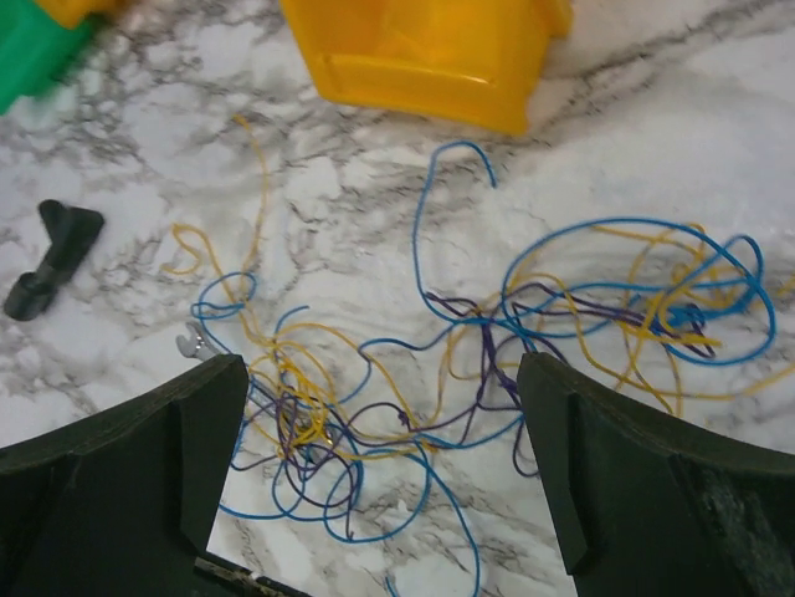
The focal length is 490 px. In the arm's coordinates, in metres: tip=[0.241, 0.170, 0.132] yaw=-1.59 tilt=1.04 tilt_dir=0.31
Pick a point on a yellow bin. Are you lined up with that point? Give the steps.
Yellow bin: pixel (345, 37)
Where the gripper would land if lowered vertically: (496, 354)
Offset right in the picture ≈ -0.064 m
Offset up in the picture ≈ 0.167 m
Picture right, in the arm's axes = (cos(yaw), sin(yaw)) = (cos(-1.59), sin(-1.59)) = (-0.019, -1.000)
Picture up, in the arm's axes = (-sin(yaw), cos(yaw)) = (1.000, -0.019)
Move = offset right * picture right + offset up * picture up = -0.064 * (-0.019, -1.000) + 0.167 * (1.000, -0.019) = (0.168, 0.061) m
Target = tip + move = (0.241, 0.170) + (0.168, 0.061) = (0.409, 0.231) m
Length of the move = sqrt(0.168^2 + 0.061^2) = 0.179 m
Lined up (within 0.02 m)? 0.179 >= 0.02, so no
